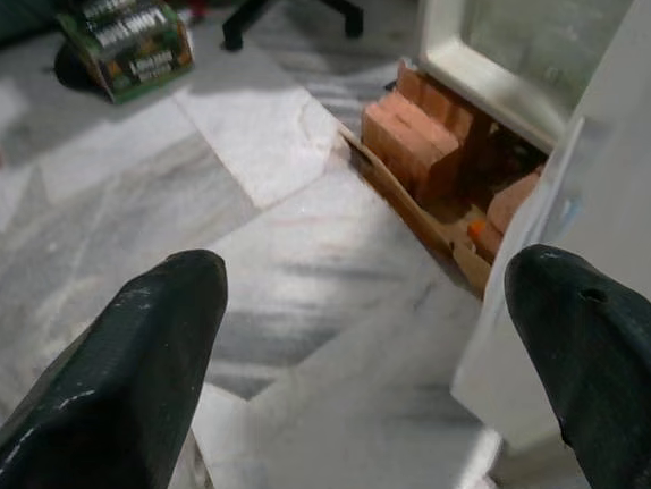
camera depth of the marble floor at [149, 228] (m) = 0.970
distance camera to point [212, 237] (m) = 0.945
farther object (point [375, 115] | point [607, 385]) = point [375, 115]
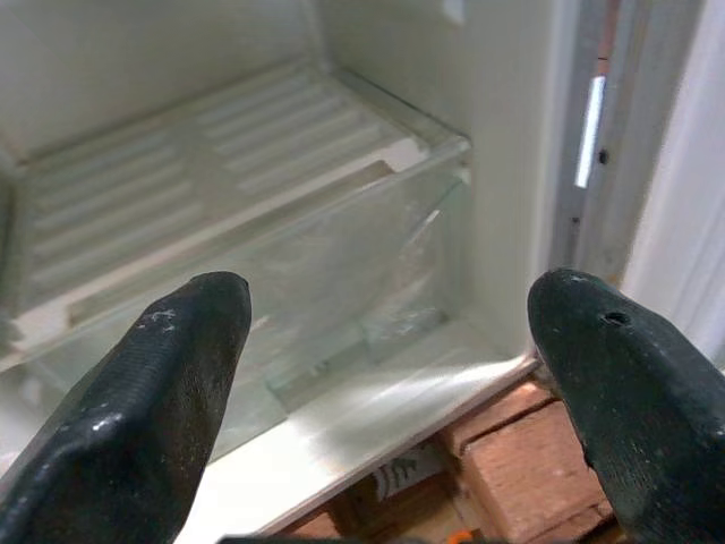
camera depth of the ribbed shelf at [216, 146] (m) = 0.368
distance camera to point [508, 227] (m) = 0.381
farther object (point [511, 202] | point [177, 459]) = point [511, 202]
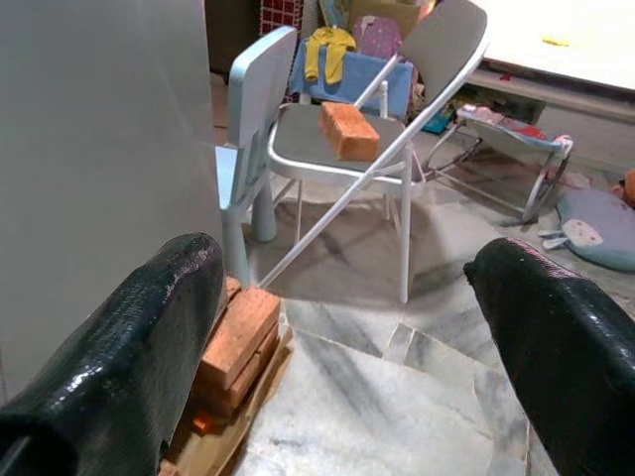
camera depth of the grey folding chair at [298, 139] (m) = 0.988
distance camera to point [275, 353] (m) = 0.888
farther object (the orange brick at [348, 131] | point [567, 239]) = point [567, 239]
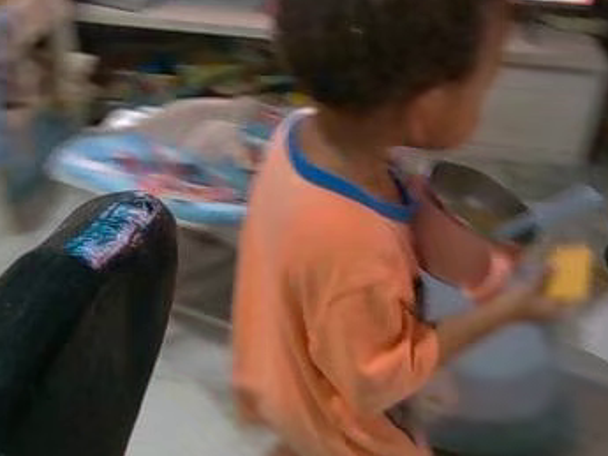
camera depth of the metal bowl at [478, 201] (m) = 0.638
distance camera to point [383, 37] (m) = 0.468
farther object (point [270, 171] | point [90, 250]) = point [270, 171]
